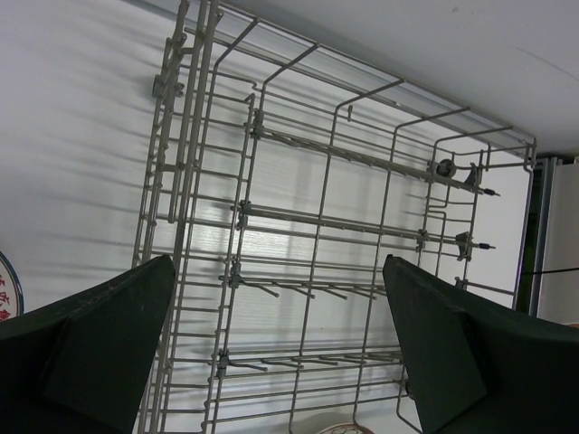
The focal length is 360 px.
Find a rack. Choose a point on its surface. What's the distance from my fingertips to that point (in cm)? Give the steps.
Where the fingertips would meet: at (276, 261), depth ≈ 14.9 cm
Rack: at (262, 108), depth ≈ 47.4 cm
Ahead = object depth − fingertip depth = 47.4 − 14.9 = 32.5 cm
Right of the fingertips ≈ -3.4 cm
Down from the fingertips ≈ -16.5 cm
Total distance = √(ahead² + right² + down²) = √(32.5² + (-3.4)² + (-16.5)²) = 36.6 cm
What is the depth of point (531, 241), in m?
0.943
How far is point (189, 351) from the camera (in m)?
0.436
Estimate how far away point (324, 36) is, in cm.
52.3
